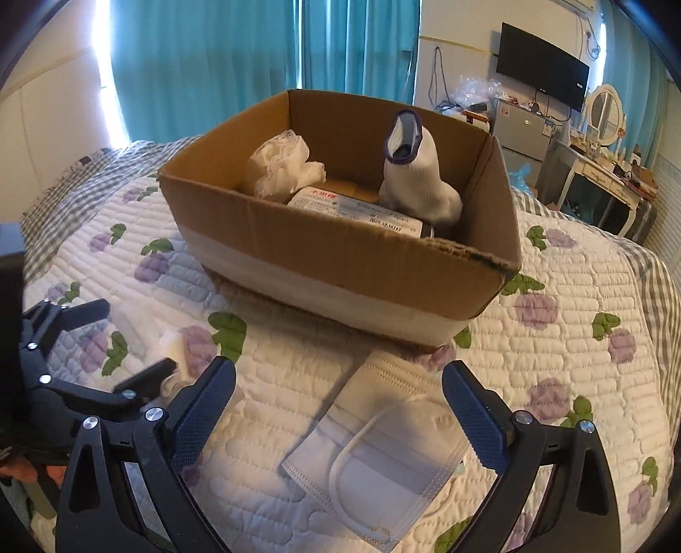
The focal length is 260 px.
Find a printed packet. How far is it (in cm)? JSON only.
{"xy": [353, 211], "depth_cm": 18.9}
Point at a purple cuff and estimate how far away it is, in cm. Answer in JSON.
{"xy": [399, 160], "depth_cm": 14.7}
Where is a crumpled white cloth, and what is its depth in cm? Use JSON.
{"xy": [283, 164], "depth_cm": 17.9}
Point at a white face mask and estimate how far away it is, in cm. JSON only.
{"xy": [383, 460], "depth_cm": 10.8}
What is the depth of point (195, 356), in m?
0.17
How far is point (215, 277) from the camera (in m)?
0.22
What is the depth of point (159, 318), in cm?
18.9
